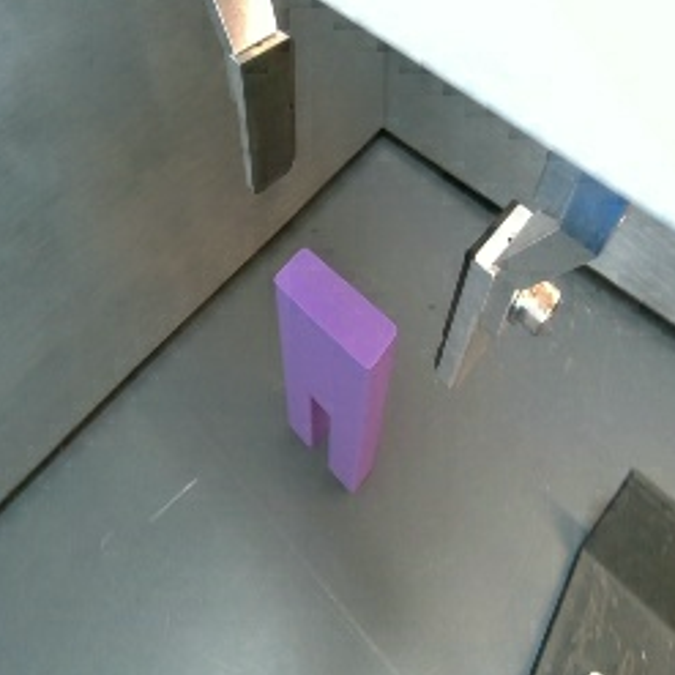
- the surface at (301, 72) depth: 33.2 centimetres
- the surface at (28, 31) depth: 22.8 centimetres
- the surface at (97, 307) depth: 25.4 centimetres
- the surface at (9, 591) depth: 21.7 centimetres
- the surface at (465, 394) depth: 27.7 centimetres
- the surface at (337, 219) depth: 34.5 centimetres
